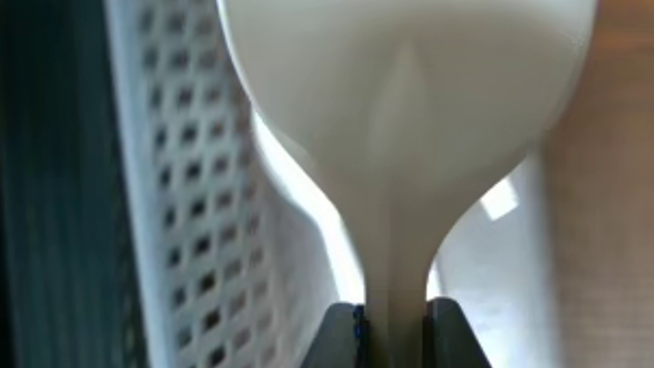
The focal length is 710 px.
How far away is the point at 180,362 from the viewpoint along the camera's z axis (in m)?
0.244

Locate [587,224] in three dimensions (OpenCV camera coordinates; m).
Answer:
(0.102, 0.016, 0.269)

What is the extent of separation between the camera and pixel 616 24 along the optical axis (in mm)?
256

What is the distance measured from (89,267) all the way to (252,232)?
0.091 m

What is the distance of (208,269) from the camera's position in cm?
26.4

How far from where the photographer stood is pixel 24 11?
1.095ft

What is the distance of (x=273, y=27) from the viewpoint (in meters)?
0.101

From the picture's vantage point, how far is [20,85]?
0.339 meters

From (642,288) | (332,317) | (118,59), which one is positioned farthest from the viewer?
(642,288)

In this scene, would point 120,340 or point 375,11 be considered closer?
point 375,11

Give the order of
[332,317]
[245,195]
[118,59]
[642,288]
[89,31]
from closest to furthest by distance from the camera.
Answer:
[332,317] < [118,59] < [642,288] < [245,195] < [89,31]

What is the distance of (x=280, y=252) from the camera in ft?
1.014

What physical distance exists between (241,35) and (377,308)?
0.043 metres

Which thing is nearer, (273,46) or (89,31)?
(273,46)

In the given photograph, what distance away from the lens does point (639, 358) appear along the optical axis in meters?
0.270

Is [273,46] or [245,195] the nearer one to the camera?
[273,46]

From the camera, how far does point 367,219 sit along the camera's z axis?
0.300ft

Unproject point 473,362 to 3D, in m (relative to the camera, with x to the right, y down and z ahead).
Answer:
(0.016, 0.019, 0.079)

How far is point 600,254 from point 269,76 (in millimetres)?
207

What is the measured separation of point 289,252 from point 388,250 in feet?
0.720

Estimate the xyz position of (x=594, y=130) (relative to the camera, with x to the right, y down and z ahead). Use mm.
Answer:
(104, -20, 264)

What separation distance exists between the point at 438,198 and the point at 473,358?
21 millimetres

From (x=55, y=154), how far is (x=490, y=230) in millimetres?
203
